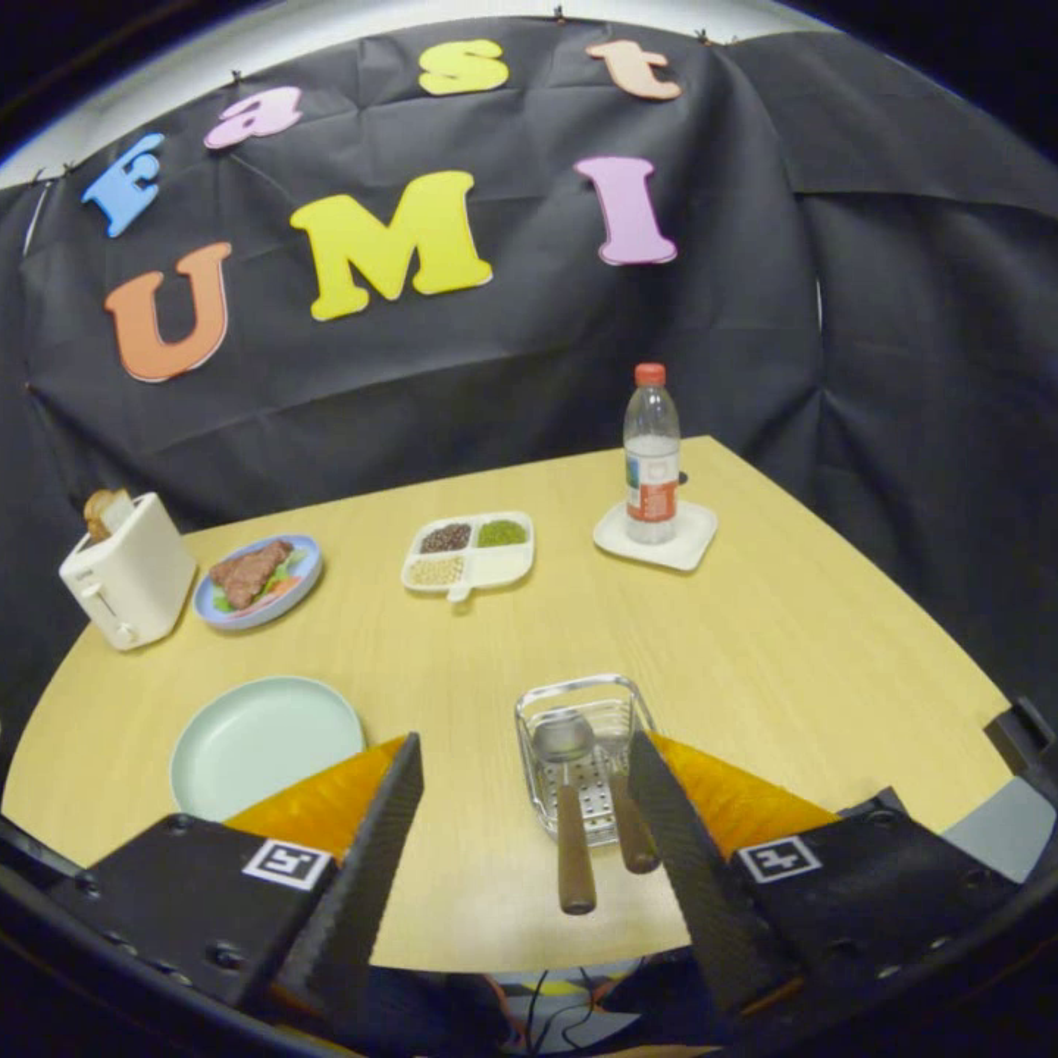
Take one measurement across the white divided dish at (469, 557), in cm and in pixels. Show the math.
Physical size ≈ 16.5 cm
Edges: (402, 567), (535, 548)
Apparent size = √((535 − 402)² + (567 − 548)²) = 134 px
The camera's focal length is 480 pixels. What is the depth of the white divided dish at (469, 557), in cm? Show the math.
Distance = focal length × physical size / apparent size = 480 × 16.5 / 134 = 59.1 cm
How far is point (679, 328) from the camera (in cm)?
83.4
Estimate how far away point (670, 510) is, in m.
0.515
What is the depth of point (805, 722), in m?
0.302
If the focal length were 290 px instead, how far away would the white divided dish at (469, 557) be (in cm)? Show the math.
Distance = focal length × physical size / apparent size = 290 × 16.5 / 134 = 35.7 cm
